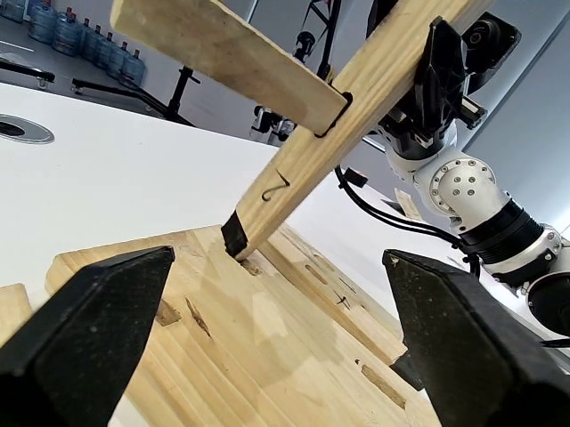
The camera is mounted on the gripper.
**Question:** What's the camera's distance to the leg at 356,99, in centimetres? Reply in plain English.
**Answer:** In camera coordinates, the leg at 356,99 has a depth of 17.7 cm.

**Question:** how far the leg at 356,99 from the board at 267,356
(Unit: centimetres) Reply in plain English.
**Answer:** Measured point to point, the leg at 356,99 and the board at 267,356 are 17.1 cm apart.

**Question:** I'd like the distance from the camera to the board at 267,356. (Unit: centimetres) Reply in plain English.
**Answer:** In camera coordinates, the board at 267,356 has a depth of 15.9 cm.

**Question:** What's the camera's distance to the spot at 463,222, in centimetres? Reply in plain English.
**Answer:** Measured from the camera, the spot at 463,222 is 27.5 cm away.

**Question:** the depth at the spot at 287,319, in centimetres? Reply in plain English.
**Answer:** By my estimate, the spot at 287,319 is 19.5 cm from the camera.

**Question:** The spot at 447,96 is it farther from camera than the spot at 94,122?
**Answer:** no

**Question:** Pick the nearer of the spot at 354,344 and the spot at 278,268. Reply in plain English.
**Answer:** Checking the spot at 354,344 against the spot at 278,268, the one with less depth is the spot at 354,344.

